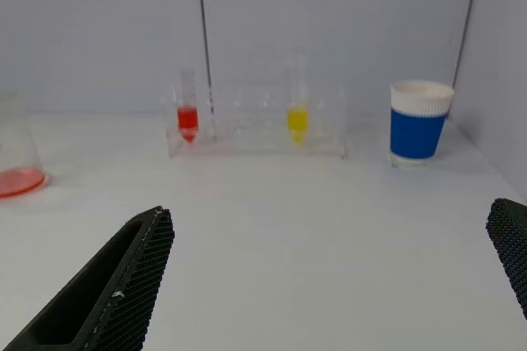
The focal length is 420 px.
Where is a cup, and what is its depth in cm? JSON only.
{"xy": [419, 97], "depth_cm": 49.3}
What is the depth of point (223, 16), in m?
0.63
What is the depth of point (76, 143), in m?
0.60
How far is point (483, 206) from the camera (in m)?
0.46
